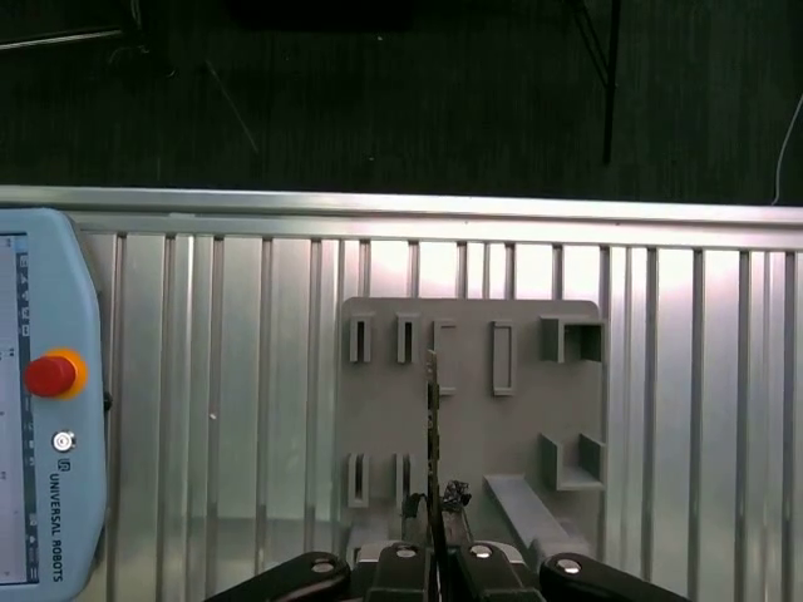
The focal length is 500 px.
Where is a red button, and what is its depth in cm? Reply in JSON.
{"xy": [52, 373], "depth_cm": 34.2}
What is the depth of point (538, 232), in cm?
40.7
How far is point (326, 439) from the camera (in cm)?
40.0
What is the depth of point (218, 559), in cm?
39.9
